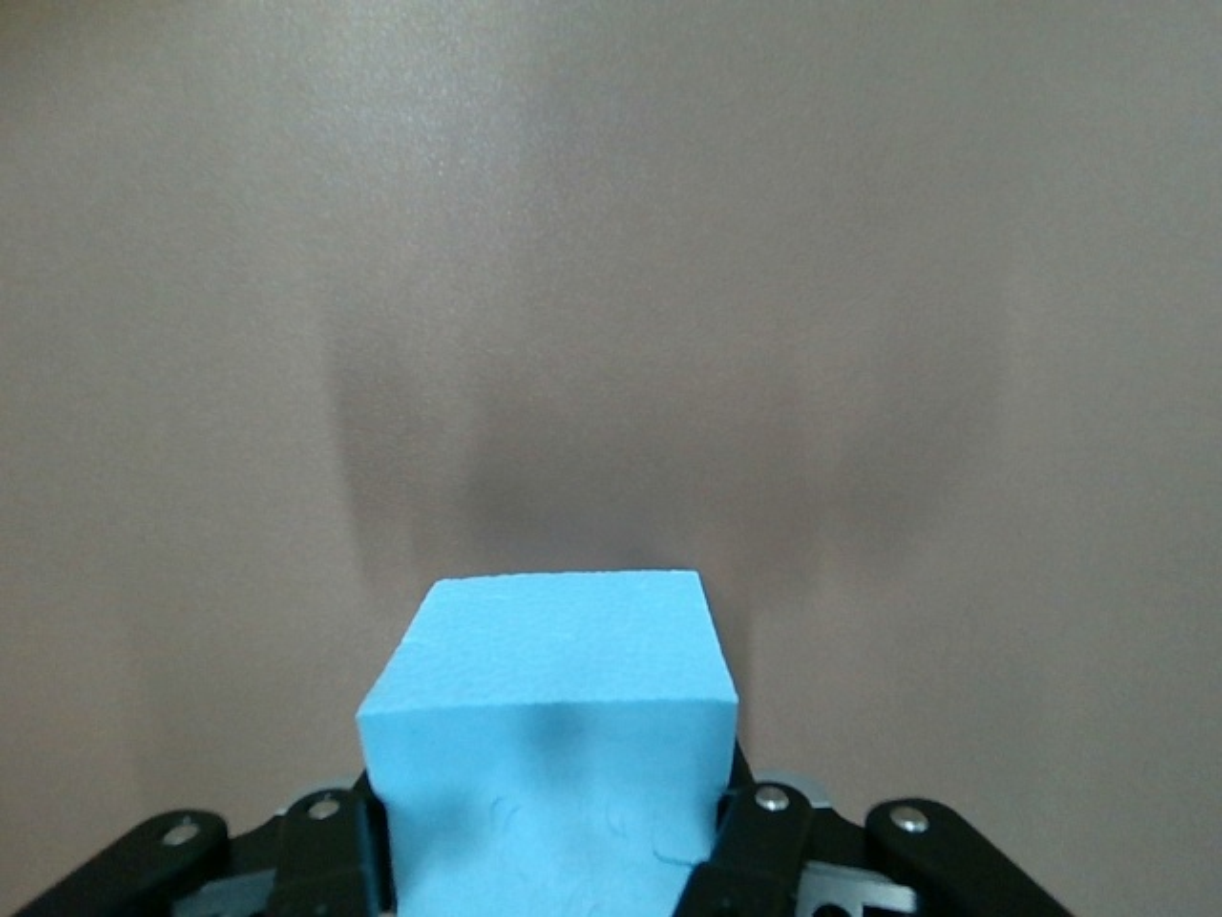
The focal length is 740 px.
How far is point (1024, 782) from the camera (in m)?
0.188
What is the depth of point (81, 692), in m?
0.174
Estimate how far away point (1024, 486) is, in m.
0.171
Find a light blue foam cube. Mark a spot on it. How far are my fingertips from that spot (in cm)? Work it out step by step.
Where the fingertips would meet: pixel (566, 730), depth ~ 16.4 cm
Light blue foam cube: pixel (545, 721), depth ~ 11.3 cm
Forward = object depth - fingertip depth = 11.3 - 16.4 = -5.1 cm
Right of the fingertips ~ 0.0 cm
Down from the fingertips ~ -2.0 cm
Distance = sqrt(forward**2 + right**2 + down**2) = sqrt((-5.1)**2 + 0.0**2 + (-2.0)**2) = 5.5 cm
